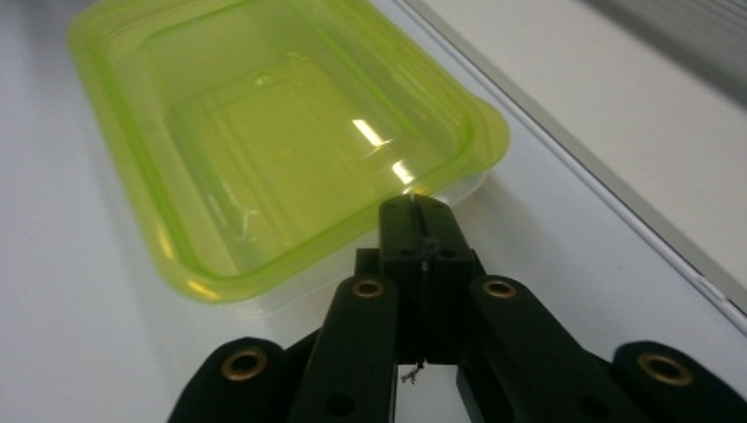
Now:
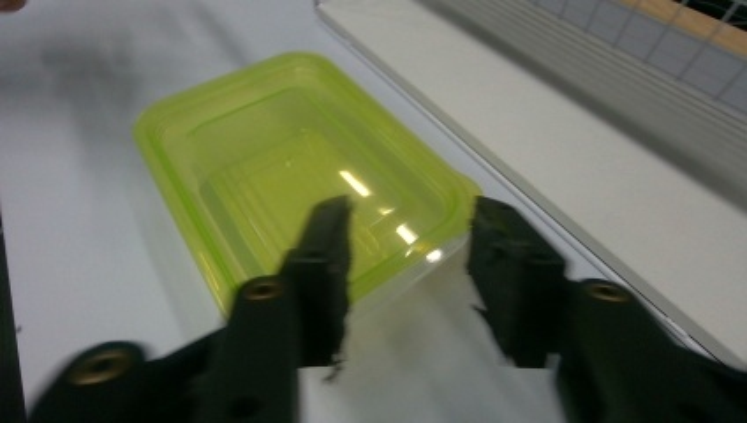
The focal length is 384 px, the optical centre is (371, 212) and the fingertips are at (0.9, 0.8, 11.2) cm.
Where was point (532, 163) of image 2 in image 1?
[555, 89]
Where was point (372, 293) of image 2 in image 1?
[353, 243]
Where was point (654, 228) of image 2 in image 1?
[695, 166]
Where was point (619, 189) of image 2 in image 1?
[656, 120]
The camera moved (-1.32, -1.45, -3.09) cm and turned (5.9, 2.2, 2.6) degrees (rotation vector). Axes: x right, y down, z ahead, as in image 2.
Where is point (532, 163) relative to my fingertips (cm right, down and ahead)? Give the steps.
Same point in image 1: (555, 89)
Lens distortion: small
Corrected for the turn = (555, 89) rotated by (-5.9, -2.2, -2.6) degrees = (528, 126)
Parallax in y = 126 - 163 = -37 px
Pixels from centre = 126 - 212 = -86 px
Depth = (focal length × move down - pixels from centre × move ahead) / parallax = (384 × (-1.45) - (-86) × (-3.09)) / (-37) = (-556.8 - 265.74) / (-37) = -822.54 / (-37) = 22.2 cm
Right of the camera = (x - centre x) × depth / focal length = (532 - 371) × 22.2 / 384 = 9.3 cm
Down from the camera = (y - centre y) × depth / focal length = (163 - 212) × 22.2 / 384 = -2.8 cm
From the fingertips = (right, down, depth) - fingertips = (9.3, -2.8, 22.2) - (0.9, 0.8, 11.2) = (8.4, -3.6, 11.0) cm
If I closed now, would that point be between the fingertips? no
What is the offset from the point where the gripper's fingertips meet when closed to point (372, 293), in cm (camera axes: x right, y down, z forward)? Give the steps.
Same point in image 1: (353, 243)
Lens distortion: small
Corrected for the turn = (353, 243) rotated by (-5.9, -2.2, -2.6) degrees = (340, 285)
Parallax in x = 340 - 372 = -32 px
Pixels from centre = 340 - 371 = -31 px
Depth = (focal length × move right - pixels from centre × move ahead) / parallax = (384 × (-1.32) - (-31) × (-3.09)) / (-32) = (-506.88 - 95.79) / (-32) = -602.67 / (-32) = 18.8 cm
Right of the camera = (x - centre x) × depth / focal length = (372 - 371) × 18.8 / 384 = 0.0 cm
Down from the camera = (y - centre y) × depth / focal length = (293 - 212) × 18.8 / 384 = 4.0 cm
From the fingertips = (right, down, depth) - fingertips = (0.0, 4.0, 18.8) - (0.9, 0.8, 11.2) = (-0.9, 3.2, 7.6) cm
If I closed now, would that point be between the fingertips? no
